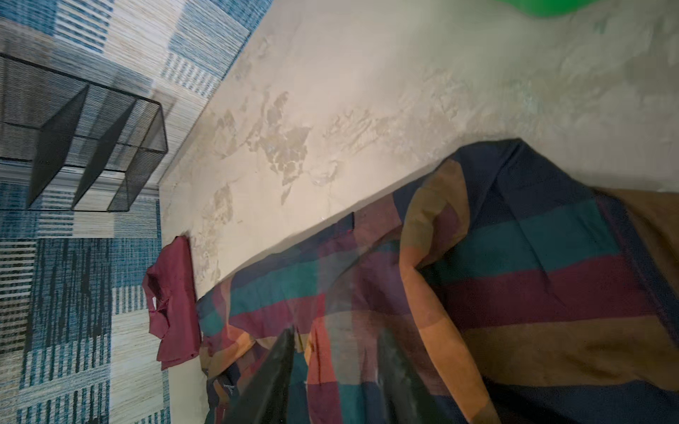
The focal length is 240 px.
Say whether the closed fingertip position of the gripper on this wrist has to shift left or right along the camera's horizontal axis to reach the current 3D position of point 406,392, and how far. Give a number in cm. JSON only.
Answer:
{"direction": "right", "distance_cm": 2.0}

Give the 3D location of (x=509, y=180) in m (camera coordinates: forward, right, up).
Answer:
(0.168, 0.122, 0.019)

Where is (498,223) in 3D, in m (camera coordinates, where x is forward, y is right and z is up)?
(0.178, 0.121, -0.009)

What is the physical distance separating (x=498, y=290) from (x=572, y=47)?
0.176m

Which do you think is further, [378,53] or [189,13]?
[189,13]

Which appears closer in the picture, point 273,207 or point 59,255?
point 273,207

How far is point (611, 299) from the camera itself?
14.1cm

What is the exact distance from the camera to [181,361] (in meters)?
0.549

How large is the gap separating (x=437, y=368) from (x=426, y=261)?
67 mm

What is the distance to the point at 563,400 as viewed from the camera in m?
0.151

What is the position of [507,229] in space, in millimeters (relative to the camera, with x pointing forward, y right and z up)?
(175, 126, -13)

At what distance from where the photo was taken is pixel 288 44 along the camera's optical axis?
39.1 centimetres

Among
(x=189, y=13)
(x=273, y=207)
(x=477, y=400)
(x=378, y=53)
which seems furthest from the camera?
(x=189, y=13)

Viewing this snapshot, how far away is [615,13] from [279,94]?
0.372 meters

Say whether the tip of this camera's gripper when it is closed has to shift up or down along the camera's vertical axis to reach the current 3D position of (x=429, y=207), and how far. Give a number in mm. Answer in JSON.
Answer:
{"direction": "up", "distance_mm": 52}

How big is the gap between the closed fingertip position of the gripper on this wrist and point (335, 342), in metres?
0.153

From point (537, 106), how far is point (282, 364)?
0.238 m

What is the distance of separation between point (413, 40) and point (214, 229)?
474 mm

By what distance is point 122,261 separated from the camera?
2.336 feet

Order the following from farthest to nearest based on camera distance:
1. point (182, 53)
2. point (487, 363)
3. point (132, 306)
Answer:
1. point (132, 306)
2. point (182, 53)
3. point (487, 363)

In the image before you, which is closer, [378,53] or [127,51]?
[378,53]

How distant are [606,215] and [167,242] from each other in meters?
0.857

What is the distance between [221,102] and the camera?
0.533 metres

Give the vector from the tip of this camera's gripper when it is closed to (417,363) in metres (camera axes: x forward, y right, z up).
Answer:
(0.089, 0.063, -0.060)

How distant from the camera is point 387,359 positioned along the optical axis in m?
0.077

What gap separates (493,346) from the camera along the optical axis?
177 mm

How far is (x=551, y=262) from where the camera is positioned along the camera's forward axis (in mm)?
158
